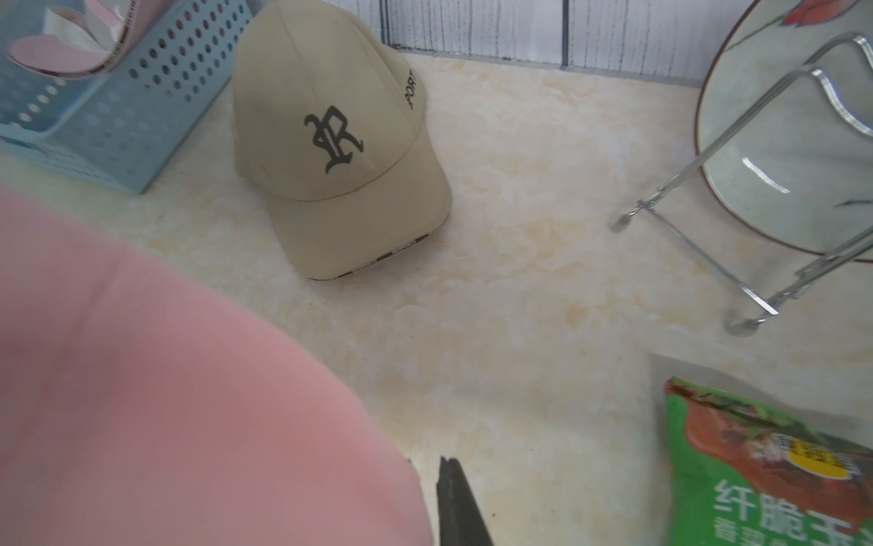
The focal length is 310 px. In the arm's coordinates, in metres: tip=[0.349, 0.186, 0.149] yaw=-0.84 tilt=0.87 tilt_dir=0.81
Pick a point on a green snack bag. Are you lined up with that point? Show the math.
Green snack bag: at (771, 484)
Going straight down, the gripper lands at: (448, 445)
Offset right in the picture ~ 0.176 m
Offset up in the picture ~ -0.014 m
Picture right, in the arm's axes = (cos(yaw), sin(yaw)) = (cos(-0.84), sin(-0.84)) = (0.667, -0.745)
Picture up, in the arm's axes = (-sin(yaw), cos(yaw)) = (0.745, 0.667)
Move = offset right * picture right + offset up * picture up = 0.176 * (0.667, -0.745) + (-0.014) * (0.745, 0.667) = (0.107, -0.140) m
Target = tip + move = (0.349, 0.186) + (0.107, -0.140) = (0.456, 0.046) m
Distance to move = sqrt(0.107**2 + (-0.140)**2) = 0.176 m
Lined up (within 0.02 m)? 0.176 >= 0.02, so no
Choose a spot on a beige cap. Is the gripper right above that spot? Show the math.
Beige cap: at (332, 141)
Going straight down, the gripper lands at: (448, 445)
Offset right in the picture ~ -0.089 m
Offset up in the picture ~ 0.208 m
Picture right, in the arm's axes = (cos(yaw), sin(yaw)) = (cos(-0.84), sin(-0.84)) = (0.667, -0.745)
Picture up, in the arm's axes = (-sin(yaw), cos(yaw)) = (0.745, 0.667)
Move = offset right * picture right + offset up * picture up = -0.089 * (0.667, -0.745) + 0.208 * (0.745, 0.667) = (0.096, 0.205) m
Target = tip + move = (0.349, 0.186) + (0.096, 0.205) = (0.445, 0.391) m
Distance to move = sqrt(0.096**2 + 0.205**2) = 0.226 m
Lined up (within 0.02 m)? 0.226 >= 0.02, so no
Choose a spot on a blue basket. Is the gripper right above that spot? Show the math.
Blue basket: at (104, 129)
Going straight down, the gripper lands at: (448, 445)
Offset right in the picture ~ -0.314 m
Offset up in the picture ~ 0.246 m
Picture right, in the arm's axes = (cos(yaw), sin(yaw)) = (cos(-0.84), sin(-0.84)) = (0.667, -0.745)
Picture up, in the arm's axes = (-sin(yaw), cos(yaw)) = (0.745, 0.667)
Move = offset right * picture right + offset up * picture up = -0.314 * (0.667, -0.745) + 0.246 * (0.745, 0.667) = (-0.026, 0.398) m
Target = tip + move = (0.349, 0.186) + (-0.026, 0.398) = (0.323, 0.584) m
Distance to move = sqrt((-0.026)**2 + 0.398**2) = 0.399 m
Lined up (within 0.02 m)? 0.399 >= 0.02, so no
